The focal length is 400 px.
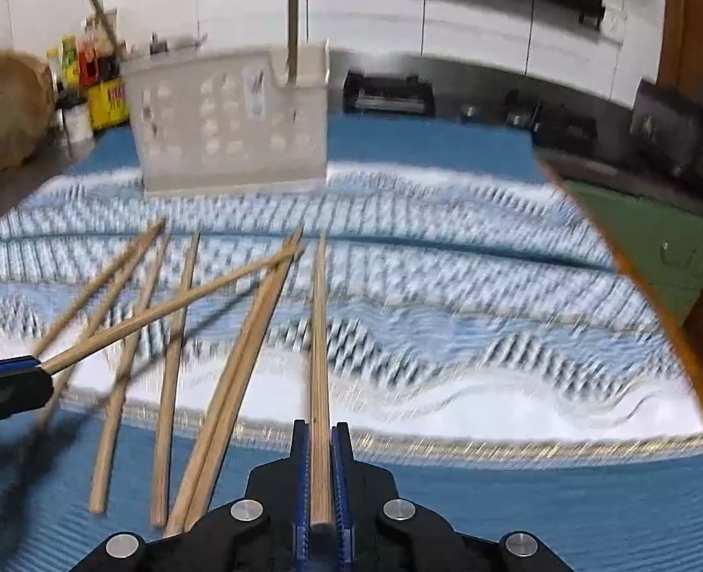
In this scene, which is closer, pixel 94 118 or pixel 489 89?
pixel 94 118

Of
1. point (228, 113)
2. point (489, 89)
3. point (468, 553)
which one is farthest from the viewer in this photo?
point (489, 89)

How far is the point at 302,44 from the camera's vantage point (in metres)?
0.344

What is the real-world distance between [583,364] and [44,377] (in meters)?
0.287

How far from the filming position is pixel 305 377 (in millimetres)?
200

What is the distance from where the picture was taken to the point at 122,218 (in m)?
0.333

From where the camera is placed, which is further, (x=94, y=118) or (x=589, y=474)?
(x=94, y=118)

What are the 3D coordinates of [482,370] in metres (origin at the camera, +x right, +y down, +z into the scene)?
(0.073, 0.045, 0.208)

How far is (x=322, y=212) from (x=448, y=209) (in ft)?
0.371

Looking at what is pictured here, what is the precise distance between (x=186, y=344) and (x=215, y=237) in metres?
0.119

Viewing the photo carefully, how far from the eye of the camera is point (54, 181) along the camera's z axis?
1.438ft

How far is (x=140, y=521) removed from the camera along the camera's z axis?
12.9cm

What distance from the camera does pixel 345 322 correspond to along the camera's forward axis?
0.232 meters

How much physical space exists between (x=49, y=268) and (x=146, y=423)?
21.0cm

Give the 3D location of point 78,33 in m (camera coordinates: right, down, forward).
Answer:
(-0.747, -0.769, 0.775)

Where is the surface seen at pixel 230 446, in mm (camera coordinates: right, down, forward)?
(-54, 72, 164)

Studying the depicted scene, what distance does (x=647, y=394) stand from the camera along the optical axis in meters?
0.195

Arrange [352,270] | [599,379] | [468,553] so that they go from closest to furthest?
1. [468,553]
2. [599,379]
3. [352,270]

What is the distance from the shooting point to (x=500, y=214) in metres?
0.354

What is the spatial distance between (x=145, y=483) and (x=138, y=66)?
1.114ft

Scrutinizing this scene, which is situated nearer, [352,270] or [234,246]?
[352,270]

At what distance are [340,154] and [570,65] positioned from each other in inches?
41.41

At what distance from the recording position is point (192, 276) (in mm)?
263
